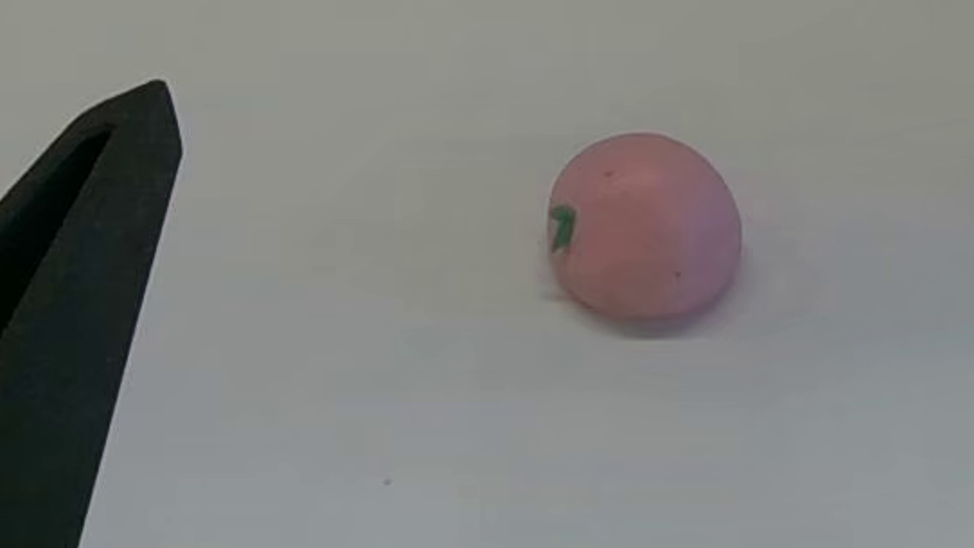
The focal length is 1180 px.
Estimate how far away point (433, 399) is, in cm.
39.3
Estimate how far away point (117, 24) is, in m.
0.558
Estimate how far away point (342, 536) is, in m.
0.355
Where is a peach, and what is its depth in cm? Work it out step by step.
Position in the image: (646, 227)
Edge pixels: (645, 133), (645, 331)
Size in the image = 331 - 133 = 198 px
True size ≈ 6.9 cm
Depth = focal length × true size / size in the image = 1180 × 6.9 / 198 = 41.1 cm
